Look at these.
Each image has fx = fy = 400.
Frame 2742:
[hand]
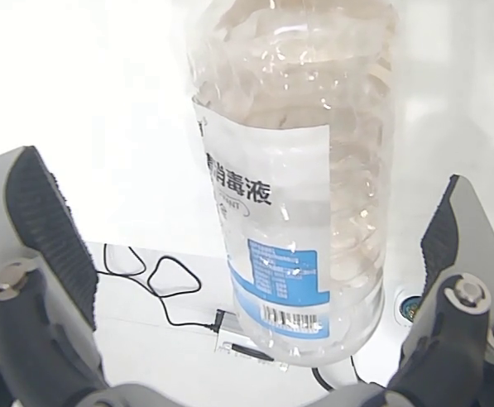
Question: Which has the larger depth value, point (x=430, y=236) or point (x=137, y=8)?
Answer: point (x=137, y=8)

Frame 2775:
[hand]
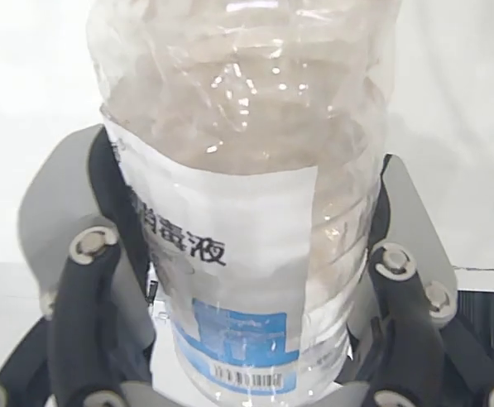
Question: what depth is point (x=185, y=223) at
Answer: around 7.8 cm

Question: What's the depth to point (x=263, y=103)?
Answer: around 6.3 cm

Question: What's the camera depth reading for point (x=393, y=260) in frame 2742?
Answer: around 20.5 cm

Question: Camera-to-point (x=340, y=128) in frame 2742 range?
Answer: around 10.0 cm

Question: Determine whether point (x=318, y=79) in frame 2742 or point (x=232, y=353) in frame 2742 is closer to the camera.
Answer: point (x=318, y=79) in frame 2742

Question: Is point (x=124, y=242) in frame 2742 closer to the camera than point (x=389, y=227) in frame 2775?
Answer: no

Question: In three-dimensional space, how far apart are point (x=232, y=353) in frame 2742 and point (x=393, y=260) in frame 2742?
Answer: around 129.0 cm

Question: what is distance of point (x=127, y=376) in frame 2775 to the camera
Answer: around 7.5 cm

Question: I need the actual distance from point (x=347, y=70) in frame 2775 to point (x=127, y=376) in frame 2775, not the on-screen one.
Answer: around 6.8 cm

